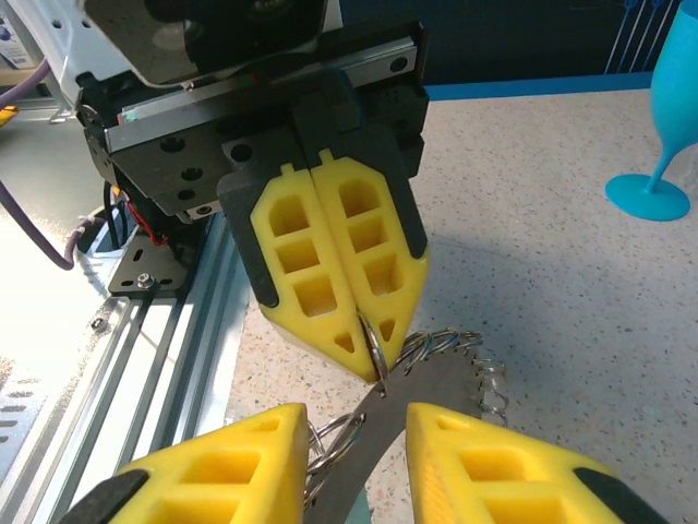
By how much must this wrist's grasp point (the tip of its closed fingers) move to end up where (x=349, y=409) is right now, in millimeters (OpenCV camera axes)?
(-2, 62, 195)

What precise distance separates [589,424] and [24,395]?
0.394 meters

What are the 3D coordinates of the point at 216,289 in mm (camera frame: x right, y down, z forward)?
(-118, 21, 375)

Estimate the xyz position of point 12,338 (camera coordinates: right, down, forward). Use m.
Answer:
(-0.277, 0.060, 0.346)

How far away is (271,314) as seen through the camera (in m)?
0.116

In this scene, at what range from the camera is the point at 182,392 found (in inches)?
12.04

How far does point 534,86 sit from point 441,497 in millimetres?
683

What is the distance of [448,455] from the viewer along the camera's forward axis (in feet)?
0.221

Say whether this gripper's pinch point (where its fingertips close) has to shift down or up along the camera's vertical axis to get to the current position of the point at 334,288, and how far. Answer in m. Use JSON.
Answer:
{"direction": "up", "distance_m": 0.028}

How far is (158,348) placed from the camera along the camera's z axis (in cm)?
33.2

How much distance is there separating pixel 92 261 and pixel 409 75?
14.92 inches

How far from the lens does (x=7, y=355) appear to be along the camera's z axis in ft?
1.100

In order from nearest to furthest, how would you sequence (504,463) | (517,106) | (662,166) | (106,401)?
(504,463), (106,401), (662,166), (517,106)

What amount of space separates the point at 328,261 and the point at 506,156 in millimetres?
433

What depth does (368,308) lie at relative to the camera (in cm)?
11.9

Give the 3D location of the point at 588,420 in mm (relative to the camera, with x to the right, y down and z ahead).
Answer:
(153, 99, 272)

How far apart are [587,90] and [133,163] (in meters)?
0.661

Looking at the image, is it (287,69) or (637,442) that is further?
(637,442)

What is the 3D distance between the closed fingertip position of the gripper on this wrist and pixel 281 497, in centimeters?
3.0

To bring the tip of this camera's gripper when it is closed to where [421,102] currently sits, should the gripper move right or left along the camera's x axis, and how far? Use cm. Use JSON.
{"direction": "right", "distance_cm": 2.4}

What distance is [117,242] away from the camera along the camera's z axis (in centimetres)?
41.9

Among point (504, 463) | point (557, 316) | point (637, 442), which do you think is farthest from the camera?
point (557, 316)

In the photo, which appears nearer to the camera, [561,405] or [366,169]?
[366,169]

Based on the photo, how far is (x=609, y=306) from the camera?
33.4 cm

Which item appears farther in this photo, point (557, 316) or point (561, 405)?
point (557, 316)

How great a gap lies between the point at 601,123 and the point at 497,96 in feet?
0.474

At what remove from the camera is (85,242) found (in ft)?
1.400
